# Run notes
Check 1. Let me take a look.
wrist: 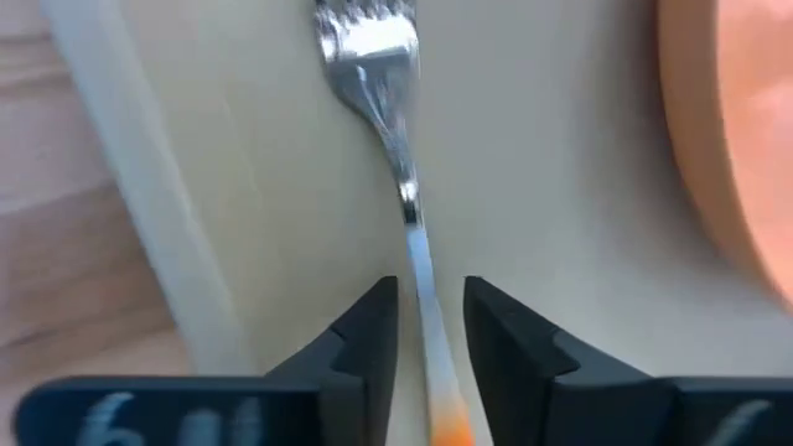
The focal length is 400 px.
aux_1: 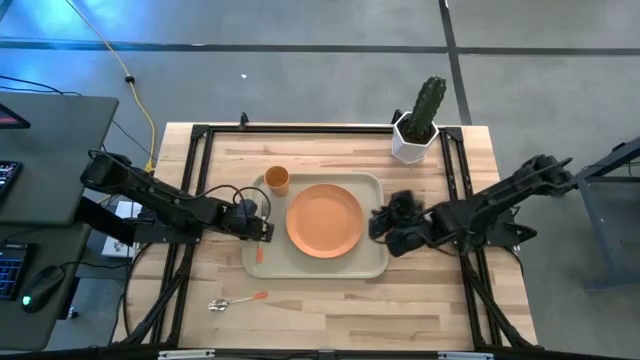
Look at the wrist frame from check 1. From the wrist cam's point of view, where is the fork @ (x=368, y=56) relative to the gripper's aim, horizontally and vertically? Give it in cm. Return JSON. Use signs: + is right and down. {"right_cm": -1.7, "down_cm": -6.1}
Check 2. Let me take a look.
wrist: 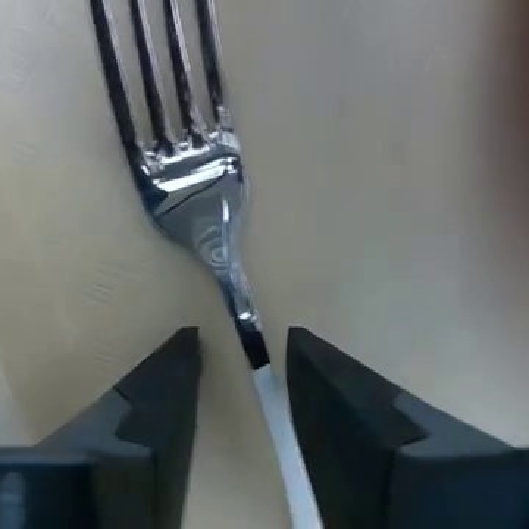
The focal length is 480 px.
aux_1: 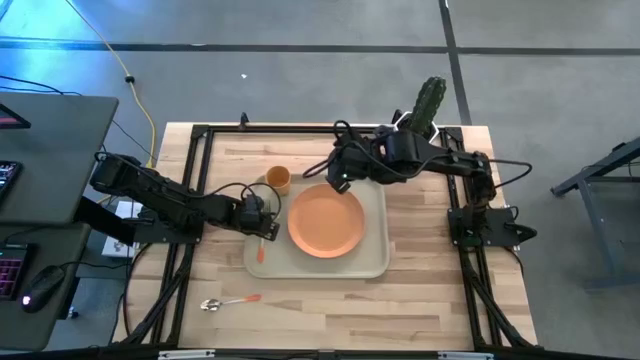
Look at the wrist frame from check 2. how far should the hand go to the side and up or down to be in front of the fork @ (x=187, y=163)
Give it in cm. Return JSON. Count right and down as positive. {"right_cm": -1.3, "down_cm": -4.3}
